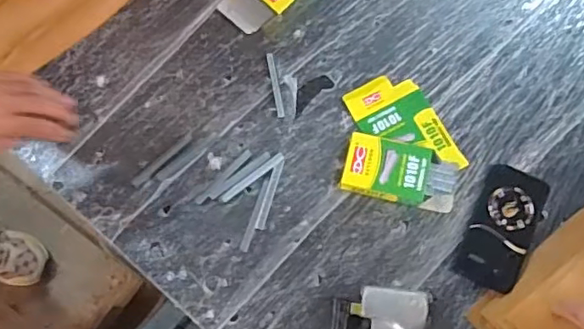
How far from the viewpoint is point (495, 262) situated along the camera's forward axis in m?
0.724

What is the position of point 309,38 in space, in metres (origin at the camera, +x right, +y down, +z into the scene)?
(0.026, -0.187, 0.822)

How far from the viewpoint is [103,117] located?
0.786 meters

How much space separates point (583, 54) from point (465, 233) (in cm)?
33.3

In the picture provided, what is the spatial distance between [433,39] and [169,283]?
0.516m

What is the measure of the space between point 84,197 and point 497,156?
57.4cm

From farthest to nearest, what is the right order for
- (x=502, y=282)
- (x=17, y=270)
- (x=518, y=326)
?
1. (x=17, y=270)
2. (x=502, y=282)
3. (x=518, y=326)

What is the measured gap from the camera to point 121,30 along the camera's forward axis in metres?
0.826

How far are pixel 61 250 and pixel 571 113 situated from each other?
1072 millimetres

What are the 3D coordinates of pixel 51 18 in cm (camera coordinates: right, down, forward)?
(-31.9, -19.4, 73.5)

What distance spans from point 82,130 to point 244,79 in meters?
0.239

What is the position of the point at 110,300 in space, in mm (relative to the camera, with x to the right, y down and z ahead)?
(-414, 311, 1265)

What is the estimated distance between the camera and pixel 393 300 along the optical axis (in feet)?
2.240

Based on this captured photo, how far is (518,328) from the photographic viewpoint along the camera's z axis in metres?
0.641

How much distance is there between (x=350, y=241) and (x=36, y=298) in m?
0.850

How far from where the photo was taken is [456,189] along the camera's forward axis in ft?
2.519

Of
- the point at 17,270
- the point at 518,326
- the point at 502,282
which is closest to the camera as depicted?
the point at 518,326

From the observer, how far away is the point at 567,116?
0.794 metres

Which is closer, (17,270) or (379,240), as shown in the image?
(379,240)

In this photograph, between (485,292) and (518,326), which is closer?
(518,326)

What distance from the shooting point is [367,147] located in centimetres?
74.0

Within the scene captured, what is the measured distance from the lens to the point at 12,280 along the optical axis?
1239 millimetres

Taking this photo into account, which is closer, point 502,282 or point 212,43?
point 502,282
